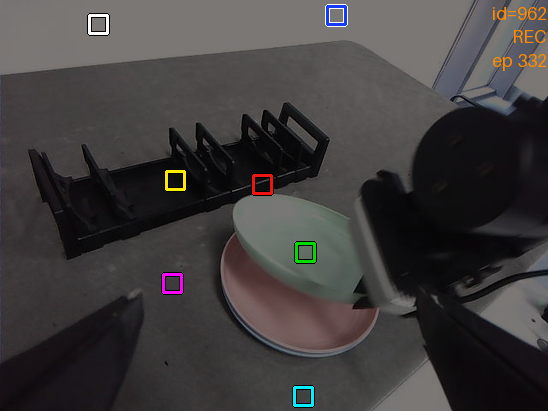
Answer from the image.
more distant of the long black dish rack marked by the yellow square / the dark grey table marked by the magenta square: The long black dish rack.
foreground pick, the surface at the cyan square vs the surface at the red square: The surface at the cyan square.
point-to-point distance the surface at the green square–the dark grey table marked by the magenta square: 166 millimetres.
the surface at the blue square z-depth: 1121 millimetres.
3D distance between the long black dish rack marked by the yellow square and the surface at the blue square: 802 millimetres.
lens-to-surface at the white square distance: 748 millimetres.
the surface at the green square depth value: 434 millimetres.
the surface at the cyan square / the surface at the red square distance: 313 millimetres.
